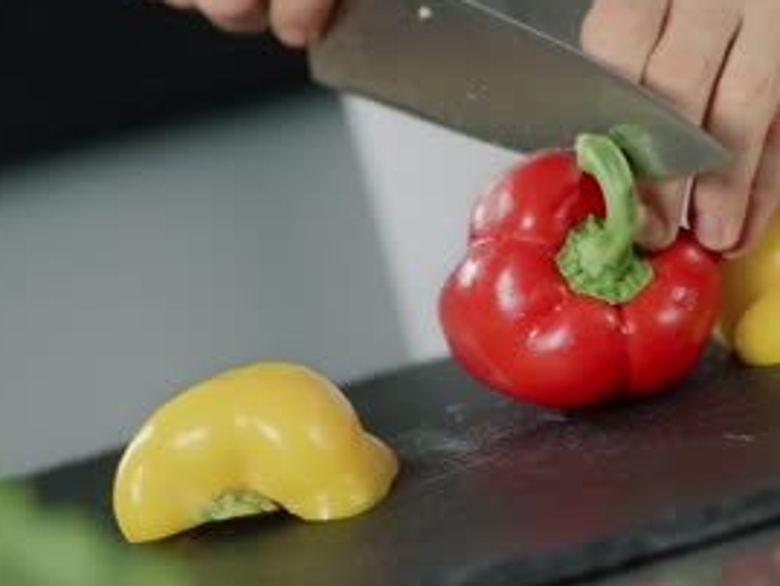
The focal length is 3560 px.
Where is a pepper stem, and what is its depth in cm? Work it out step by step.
Pixel: (607, 236)
Edges: (601, 134), (610, 303)
Apparent size = √((610 − 601)² + (303 − 134)²) = 169 px
Real size ≈ 5.0 cm
Distance = focal length × real size ÷ apparent size = 3560 × 5.0 ÷ 169 = 105.3 cm
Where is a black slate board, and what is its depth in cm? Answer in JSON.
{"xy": [650, 462], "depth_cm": 99.8}
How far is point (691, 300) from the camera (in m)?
1.073
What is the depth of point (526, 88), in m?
1.067
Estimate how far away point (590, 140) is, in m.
1.052
